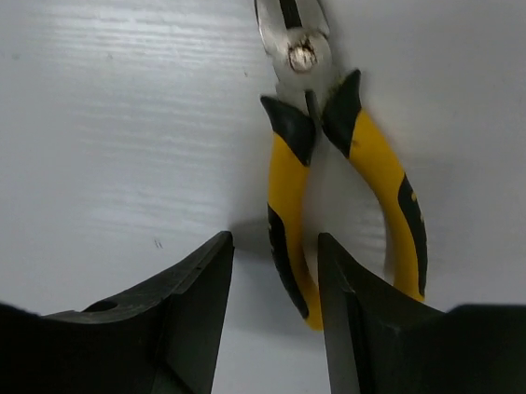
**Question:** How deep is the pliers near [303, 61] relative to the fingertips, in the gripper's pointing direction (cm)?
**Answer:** 2.5

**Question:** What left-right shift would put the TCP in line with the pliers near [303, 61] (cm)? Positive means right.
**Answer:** 1.1

